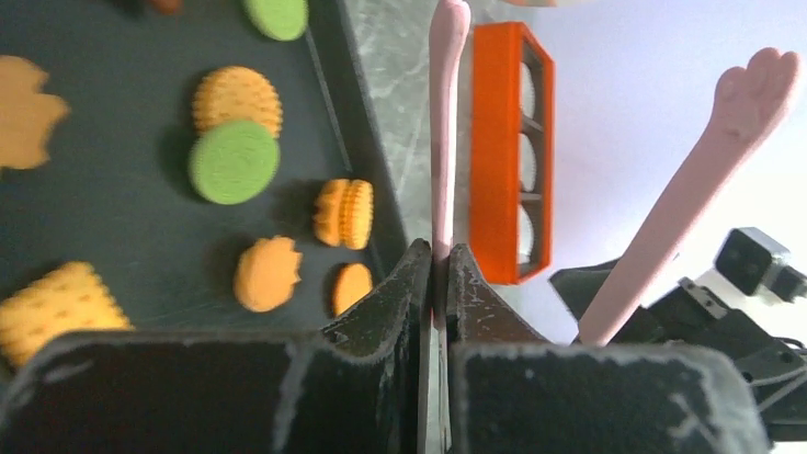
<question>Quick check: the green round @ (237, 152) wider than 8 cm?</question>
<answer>nope</answer>
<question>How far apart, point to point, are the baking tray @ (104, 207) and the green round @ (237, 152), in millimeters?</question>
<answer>approximately 59 mm</answer>
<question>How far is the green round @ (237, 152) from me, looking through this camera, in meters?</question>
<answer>approximately 0.23 m</answer>
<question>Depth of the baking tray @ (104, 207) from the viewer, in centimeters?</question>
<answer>approximately 19 cm</answer>
